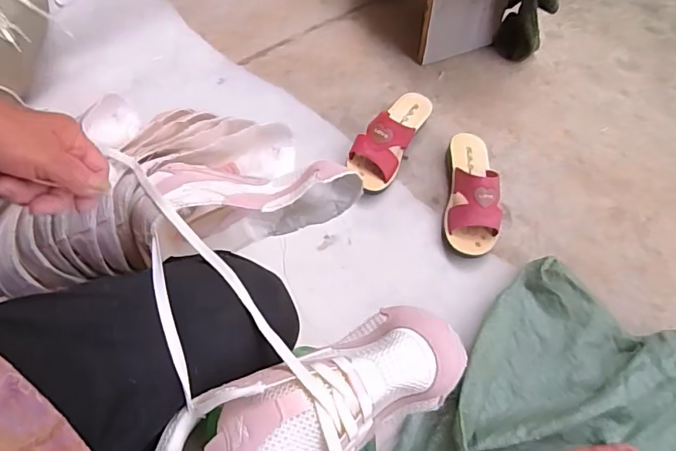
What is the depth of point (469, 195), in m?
0.77
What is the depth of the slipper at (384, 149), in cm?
86.4
